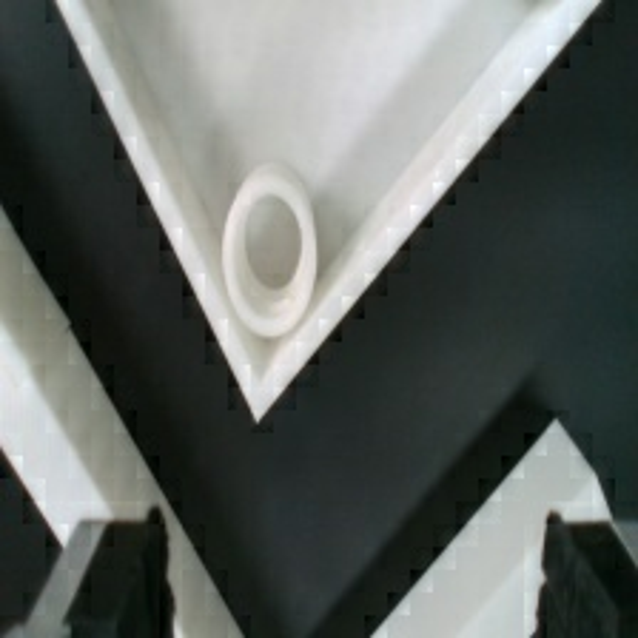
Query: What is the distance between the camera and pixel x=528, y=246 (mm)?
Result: around 188 mm
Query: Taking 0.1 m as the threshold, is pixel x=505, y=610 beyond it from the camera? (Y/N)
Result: Y
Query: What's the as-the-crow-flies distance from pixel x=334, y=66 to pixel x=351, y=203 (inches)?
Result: around 1.2 in
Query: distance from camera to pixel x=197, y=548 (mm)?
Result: around 205 mm
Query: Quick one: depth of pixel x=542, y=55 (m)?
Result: around 0.145 m
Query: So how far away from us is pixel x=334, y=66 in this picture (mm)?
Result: around 170 mm
